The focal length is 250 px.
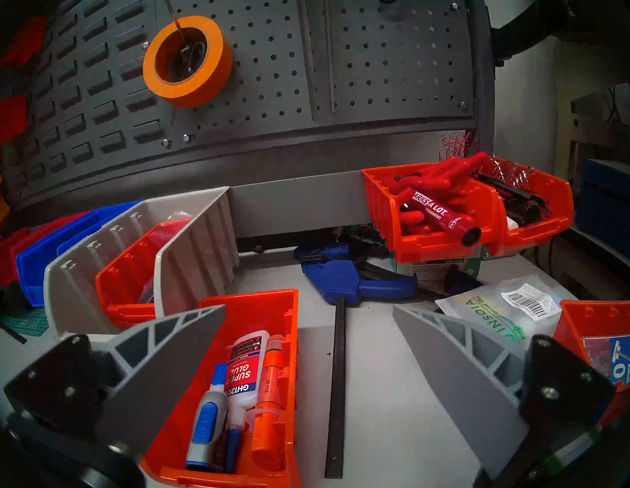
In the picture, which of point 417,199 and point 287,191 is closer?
point 417,199

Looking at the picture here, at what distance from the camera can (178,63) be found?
0.293m

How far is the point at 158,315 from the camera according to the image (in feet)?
0.564

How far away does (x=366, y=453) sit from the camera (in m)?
0.162

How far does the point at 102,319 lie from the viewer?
0.232 meters

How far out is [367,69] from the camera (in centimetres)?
31.5

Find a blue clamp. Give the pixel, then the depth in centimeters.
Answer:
[344, 278], 32.8 centimeters

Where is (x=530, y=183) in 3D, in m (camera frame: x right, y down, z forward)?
(0.258, -0.071, 0.256)

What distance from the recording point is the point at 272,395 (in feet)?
0.567

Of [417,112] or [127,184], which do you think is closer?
[417,112]

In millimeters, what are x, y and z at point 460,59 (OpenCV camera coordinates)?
(216, -271, 306)

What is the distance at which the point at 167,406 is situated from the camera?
0.220 feet

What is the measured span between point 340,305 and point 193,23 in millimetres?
402

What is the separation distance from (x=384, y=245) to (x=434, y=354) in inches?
13.59

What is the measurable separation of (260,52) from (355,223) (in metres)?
0.280

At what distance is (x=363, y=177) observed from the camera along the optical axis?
342mm

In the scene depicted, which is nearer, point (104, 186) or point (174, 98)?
point (174, 98)

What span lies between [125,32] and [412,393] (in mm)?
593
